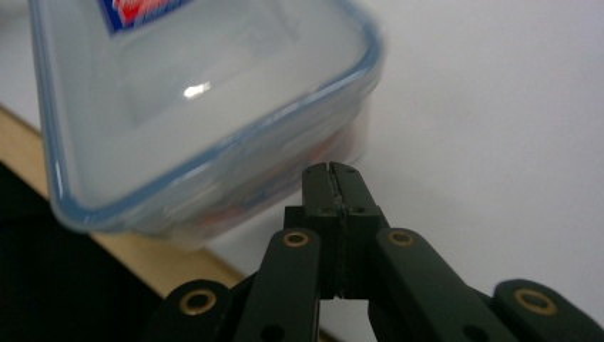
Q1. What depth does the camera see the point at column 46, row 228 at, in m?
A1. 0.197 m

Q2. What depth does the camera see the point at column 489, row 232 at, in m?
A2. 0.148 m

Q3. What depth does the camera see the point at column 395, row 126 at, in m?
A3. 0.180 m

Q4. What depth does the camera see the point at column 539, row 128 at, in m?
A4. 0.167 m

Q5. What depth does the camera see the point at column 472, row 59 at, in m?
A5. 0.192 m

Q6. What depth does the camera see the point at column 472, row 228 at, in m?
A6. 0.150 m

